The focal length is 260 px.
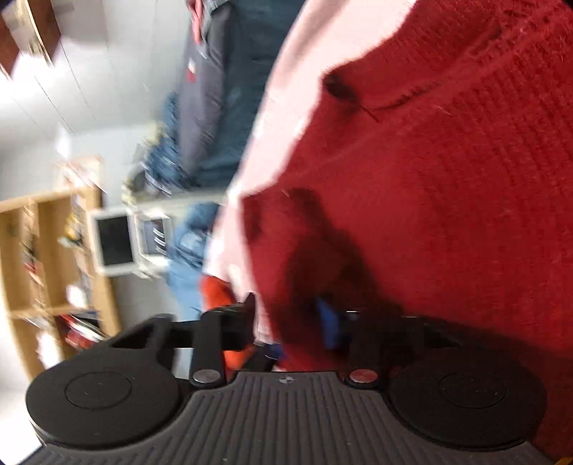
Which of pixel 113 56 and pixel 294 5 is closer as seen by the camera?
pixel 294 5

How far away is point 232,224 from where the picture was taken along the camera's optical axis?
55.7 centimetres

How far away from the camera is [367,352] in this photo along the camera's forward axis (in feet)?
0.217

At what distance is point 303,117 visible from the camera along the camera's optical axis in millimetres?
241

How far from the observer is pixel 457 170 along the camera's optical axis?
8.6 centimetres

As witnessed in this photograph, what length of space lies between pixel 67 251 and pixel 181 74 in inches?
76.46

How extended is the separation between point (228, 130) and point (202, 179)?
0.549 m

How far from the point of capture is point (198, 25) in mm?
457

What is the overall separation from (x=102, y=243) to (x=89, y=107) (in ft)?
3.973

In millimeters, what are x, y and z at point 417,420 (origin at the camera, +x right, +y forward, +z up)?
(26, 38, -37)

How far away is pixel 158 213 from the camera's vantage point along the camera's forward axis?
1.159m

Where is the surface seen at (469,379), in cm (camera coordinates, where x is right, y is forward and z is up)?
(4.4, 4.6, -3.6)

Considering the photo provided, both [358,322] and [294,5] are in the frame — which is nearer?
[358,322]

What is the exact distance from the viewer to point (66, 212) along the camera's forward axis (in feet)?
5.776

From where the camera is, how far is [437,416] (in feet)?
0.124

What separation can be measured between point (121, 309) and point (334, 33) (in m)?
2.148

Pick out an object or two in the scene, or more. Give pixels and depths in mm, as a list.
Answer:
- orange garment [218,290]: 596 mm

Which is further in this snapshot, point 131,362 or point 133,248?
point 133,248
